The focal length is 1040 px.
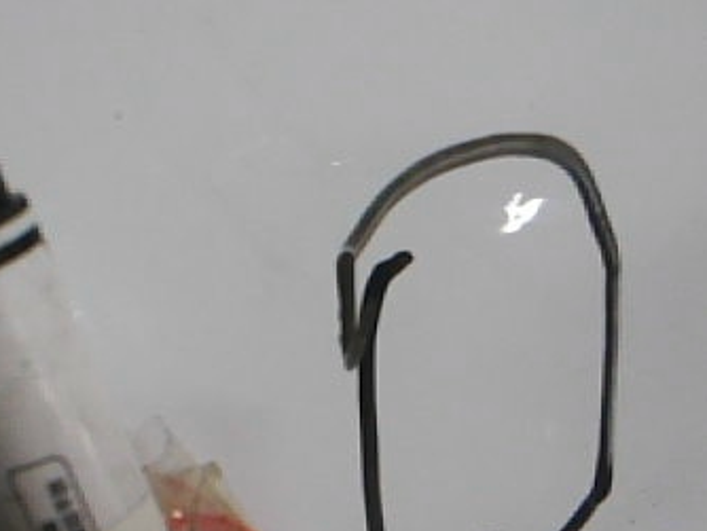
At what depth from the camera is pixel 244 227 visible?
0.450 feet

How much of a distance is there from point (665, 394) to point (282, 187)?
0.310ft

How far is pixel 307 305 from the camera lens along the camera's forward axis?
0.146m

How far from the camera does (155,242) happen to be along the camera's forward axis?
0.424ft

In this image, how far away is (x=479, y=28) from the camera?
15.6cm

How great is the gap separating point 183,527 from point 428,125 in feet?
0.222

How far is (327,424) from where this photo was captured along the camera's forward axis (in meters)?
0.151

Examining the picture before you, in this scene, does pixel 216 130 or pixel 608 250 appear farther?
pixel 608 250

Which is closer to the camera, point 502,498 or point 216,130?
point 216,130

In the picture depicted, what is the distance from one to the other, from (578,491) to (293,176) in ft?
0.277

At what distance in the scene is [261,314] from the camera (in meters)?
0.141

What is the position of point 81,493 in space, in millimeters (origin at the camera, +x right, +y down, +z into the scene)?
(-28, 23, 104)

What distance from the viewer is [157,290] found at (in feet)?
0.428

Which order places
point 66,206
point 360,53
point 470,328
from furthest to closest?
1. point 470,328
2. point 360,53
3. point 66,206

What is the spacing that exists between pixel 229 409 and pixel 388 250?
33mm

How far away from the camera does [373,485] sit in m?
0.158

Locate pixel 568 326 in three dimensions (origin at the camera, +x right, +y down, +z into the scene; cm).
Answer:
(3.5, 1.0, 17.9)

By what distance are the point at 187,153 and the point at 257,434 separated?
4.1 cm

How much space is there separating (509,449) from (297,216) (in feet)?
0.196

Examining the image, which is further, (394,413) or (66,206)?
(394,413)

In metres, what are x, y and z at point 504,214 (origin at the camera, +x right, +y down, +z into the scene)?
(0.023, -0.008, 0.166)

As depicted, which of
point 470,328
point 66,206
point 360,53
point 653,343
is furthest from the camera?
point 653,343

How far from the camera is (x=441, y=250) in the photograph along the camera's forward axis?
15.9 cm
